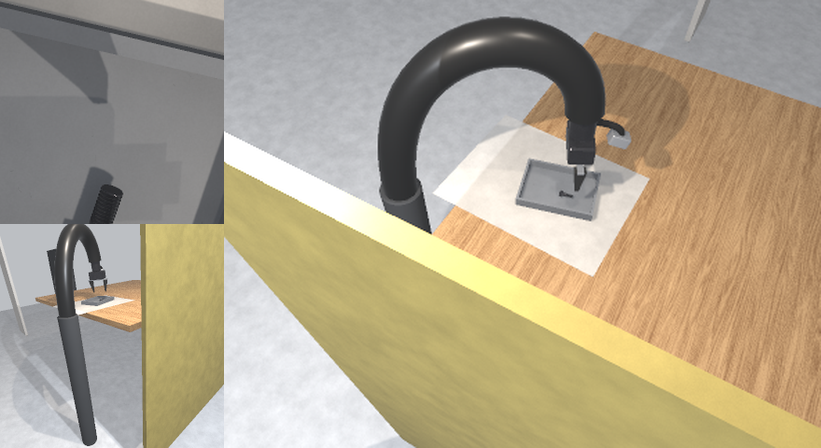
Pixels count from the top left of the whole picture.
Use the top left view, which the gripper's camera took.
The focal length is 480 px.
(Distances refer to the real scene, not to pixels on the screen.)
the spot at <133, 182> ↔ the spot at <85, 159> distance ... 1.9 cm.
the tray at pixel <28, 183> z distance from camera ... 16.1 cm.
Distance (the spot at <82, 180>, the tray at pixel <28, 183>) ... 1.8 cm.
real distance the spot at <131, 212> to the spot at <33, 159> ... 4.0 cm.
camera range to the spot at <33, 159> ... 15.9 cm.
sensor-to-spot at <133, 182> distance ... 16.6 cm.
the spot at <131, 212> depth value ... 16.9 cm.
